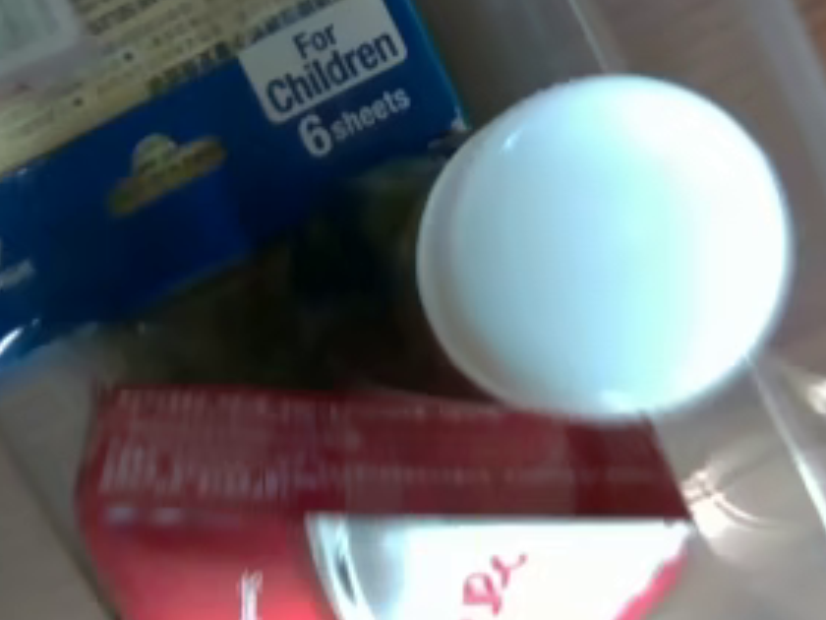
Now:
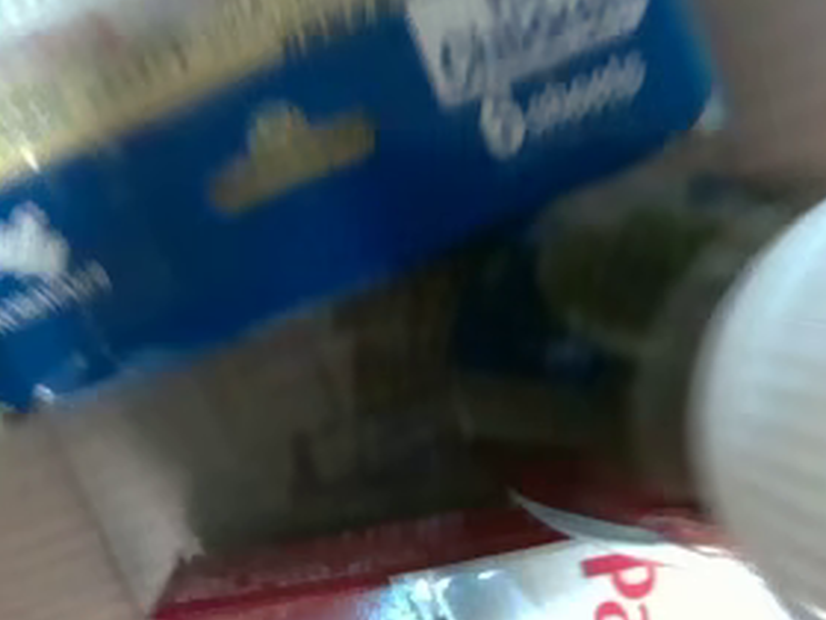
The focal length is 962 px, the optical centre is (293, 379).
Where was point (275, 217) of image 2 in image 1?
[157, 215]
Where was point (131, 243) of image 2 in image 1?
[47, 243]
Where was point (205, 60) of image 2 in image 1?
[94, 105]
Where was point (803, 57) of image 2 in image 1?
[527, 77]
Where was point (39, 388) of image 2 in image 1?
out of view
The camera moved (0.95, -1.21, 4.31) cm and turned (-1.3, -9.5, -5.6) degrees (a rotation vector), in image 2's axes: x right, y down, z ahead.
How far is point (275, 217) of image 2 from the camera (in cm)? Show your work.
Same point in image 1: (157, 215)
Lens distortion: small
With the camera's turn undone = (157, 215) rotated by (1.3, 9.5, 5.6) degrees = (335, 189)
Shift in x = 335 − 275 = 60 px
Pixels from centre = 335 − 293 = 42 px
Depth = (focal length × move right − pixels from centre × move ahead) ÷ shift = (962 × 0.95 − 42 × 4.31) ÷ 60 = (913.9 − 181.02) ÷ 60 = 732.88 ÷ 60 = 12.2 cm
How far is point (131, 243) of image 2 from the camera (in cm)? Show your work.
Same point in image 1: (47, 243)
Lens distortion: small
With the camera's turn undone = (47, 243) rotated by (1.3, 9.5, 5.6) degrees = (226, 209)
Shift in x = 226 − 131 = 95 px
Pixels from centre = 226 − 293 = -67 px
Depth = (focal length × move right − pixels from centre × move ahead) ÷ shift = (962 × 0.95 − (-67) × 4.31) ÷ 95 = (913.9 − (-288.77)) ÷ 95 = 1202.67 ÷ 95 = 12.7 cm
